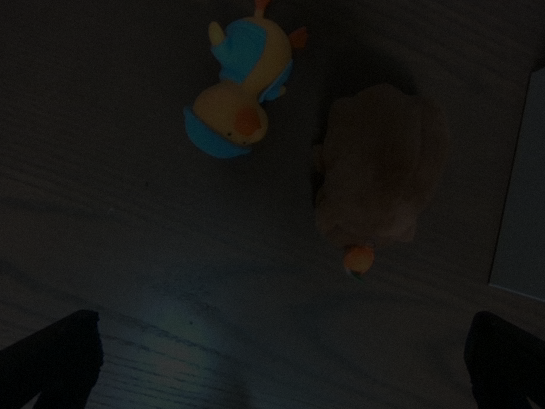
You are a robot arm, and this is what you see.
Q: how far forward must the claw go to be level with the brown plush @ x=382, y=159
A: About 5.5 inches.
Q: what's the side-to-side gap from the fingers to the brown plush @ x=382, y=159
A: 2.4 inches to the right.
